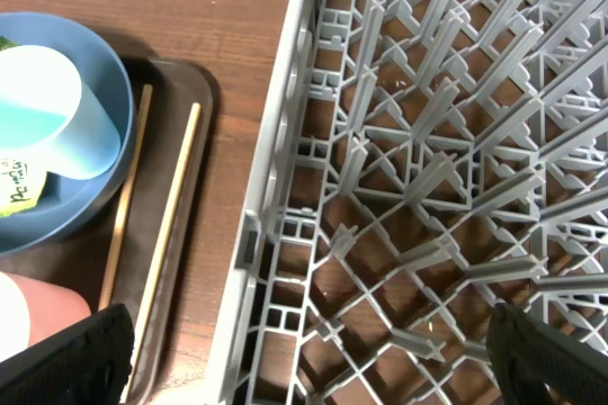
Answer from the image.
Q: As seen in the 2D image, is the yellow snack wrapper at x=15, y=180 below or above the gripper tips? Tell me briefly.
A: In the 2D image, the yellow snack wrapper at x=15, y=180 is above the gripper tips.
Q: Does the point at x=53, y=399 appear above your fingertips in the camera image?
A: No.
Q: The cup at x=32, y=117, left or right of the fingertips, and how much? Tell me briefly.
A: About 199 mm to the left, I think.
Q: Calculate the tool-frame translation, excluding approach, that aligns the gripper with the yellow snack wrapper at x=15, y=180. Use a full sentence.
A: It's 231 mm to the left and 34 mm down in the gripper's frame.
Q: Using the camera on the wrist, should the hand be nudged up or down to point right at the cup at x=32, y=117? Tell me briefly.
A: Go up.
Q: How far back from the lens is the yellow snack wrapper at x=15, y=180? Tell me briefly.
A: About 289 mm.
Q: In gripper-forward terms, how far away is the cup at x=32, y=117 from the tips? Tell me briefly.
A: Approx. 192 mm.
